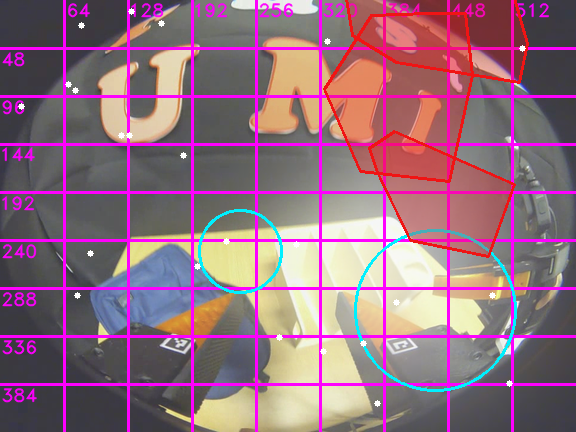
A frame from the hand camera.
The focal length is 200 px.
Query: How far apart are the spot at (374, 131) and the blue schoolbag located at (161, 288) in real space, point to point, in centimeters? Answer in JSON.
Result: {"value_cm": 72.8}
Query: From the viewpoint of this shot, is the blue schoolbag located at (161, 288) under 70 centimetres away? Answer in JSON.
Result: {"value": true}
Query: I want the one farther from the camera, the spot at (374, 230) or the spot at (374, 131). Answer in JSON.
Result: {"value": "spot at (374, 131)"}
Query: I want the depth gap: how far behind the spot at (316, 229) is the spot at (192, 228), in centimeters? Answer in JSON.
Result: {"value_cm": 17.0}
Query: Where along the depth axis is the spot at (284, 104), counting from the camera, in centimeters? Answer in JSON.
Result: {"value_cm": 37.4}
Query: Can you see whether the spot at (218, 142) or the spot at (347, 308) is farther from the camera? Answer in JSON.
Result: {"value": "spot at (218, 142)"}
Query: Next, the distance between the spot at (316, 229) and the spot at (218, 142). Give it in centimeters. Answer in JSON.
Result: {"value_cm": 33.1}
